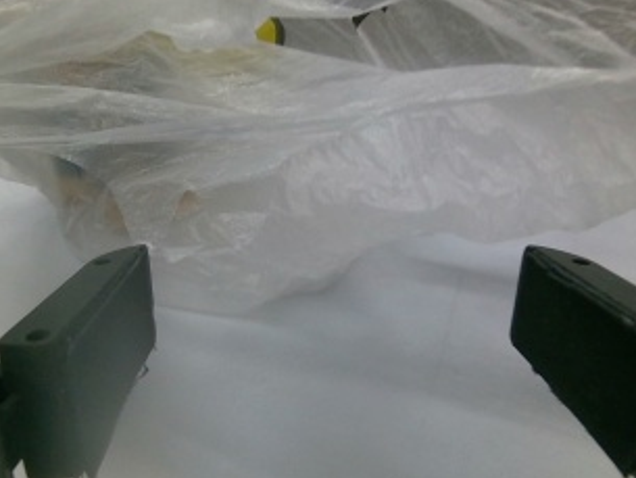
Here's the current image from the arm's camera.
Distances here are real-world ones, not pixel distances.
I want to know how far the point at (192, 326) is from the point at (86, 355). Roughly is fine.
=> 0.17m
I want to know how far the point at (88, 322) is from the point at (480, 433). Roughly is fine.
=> 0.16m
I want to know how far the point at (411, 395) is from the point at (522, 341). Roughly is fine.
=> 0.10m
